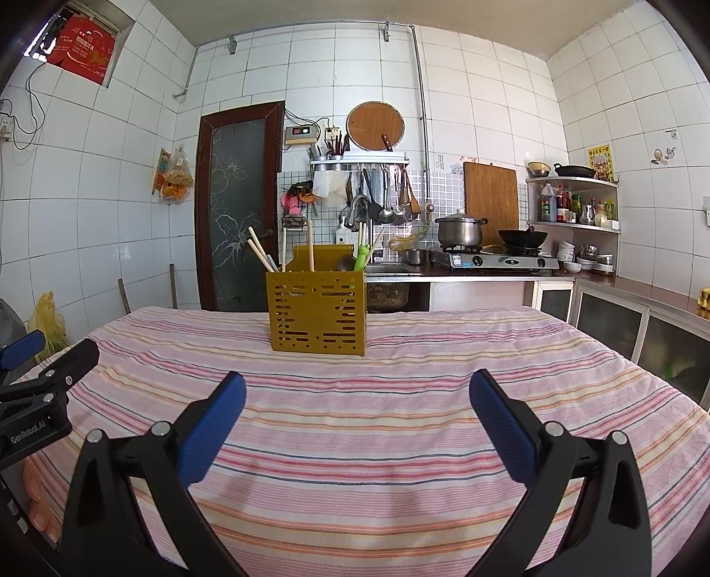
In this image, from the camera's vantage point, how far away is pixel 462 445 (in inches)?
8.00

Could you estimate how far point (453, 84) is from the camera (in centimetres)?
146.9

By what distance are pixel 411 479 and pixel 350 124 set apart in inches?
71.11

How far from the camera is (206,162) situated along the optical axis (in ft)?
5.096

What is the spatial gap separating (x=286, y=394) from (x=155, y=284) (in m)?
1.750

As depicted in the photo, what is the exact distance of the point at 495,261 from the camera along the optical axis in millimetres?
1219

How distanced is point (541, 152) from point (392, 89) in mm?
1241

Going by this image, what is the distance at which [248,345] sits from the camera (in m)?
0.433

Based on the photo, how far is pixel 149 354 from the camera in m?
0.350

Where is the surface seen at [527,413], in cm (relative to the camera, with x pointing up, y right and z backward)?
(-3.9, 5.5, -6.9)

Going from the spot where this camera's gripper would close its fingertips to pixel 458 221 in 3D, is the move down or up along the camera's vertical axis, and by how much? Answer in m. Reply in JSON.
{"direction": "up", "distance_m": 0.389}

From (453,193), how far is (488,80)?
3.576ft

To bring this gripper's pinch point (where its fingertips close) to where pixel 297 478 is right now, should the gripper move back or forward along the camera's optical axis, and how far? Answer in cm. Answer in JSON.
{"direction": "forward", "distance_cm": 4.5}

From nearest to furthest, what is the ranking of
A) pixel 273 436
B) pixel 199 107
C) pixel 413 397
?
1. pixel 273 436
2. pixel 413 397
3. pixel 199 107

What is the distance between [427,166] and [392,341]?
1.484 metres

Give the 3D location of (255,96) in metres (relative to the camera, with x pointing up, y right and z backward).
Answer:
(1.362, -0.704, -1.461)

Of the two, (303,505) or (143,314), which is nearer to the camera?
(303,505)

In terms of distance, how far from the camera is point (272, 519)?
132mm

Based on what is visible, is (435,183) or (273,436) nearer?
(273,436)

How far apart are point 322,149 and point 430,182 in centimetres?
70.8

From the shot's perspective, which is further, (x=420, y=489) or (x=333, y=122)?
(x=333, y=122)

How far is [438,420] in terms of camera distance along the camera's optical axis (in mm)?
244

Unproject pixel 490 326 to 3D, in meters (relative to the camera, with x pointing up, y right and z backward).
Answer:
(-0.069, 0.259, -0.482)

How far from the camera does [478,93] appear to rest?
4.874 ft

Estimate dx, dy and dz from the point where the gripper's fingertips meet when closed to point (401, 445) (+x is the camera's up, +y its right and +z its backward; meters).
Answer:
(-0.100, 0.039, -0.083)

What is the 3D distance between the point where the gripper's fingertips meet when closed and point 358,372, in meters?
0.229

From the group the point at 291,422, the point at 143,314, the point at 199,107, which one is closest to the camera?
the point at 291,422
